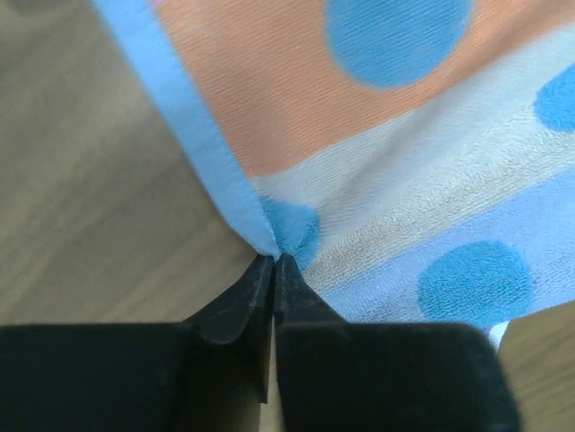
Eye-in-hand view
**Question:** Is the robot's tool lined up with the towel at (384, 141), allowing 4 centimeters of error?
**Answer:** No.

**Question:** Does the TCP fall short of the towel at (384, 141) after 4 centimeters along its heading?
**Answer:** No.

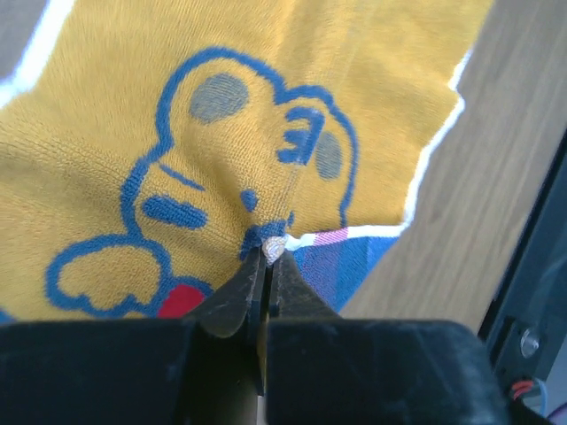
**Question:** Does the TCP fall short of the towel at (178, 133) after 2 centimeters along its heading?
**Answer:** Yes.

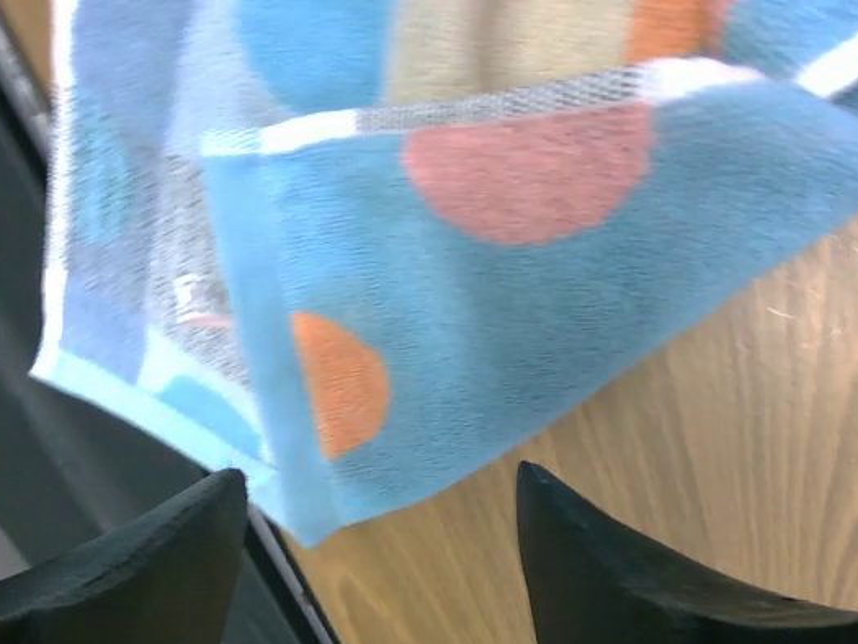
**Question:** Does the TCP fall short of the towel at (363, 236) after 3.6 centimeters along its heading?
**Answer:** Yes.

